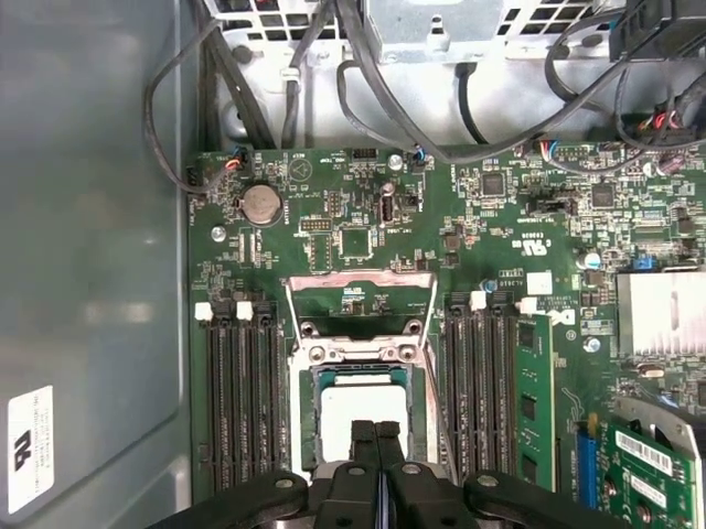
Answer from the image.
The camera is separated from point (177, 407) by 21.8 centimeters.
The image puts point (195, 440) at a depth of 22.8 centimeters.
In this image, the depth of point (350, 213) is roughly 23.2 centimeters.
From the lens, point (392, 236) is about 23.1 centimeters away.
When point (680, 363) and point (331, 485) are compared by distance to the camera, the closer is point (331, 485).
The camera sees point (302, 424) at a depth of 22.7 centimeters.
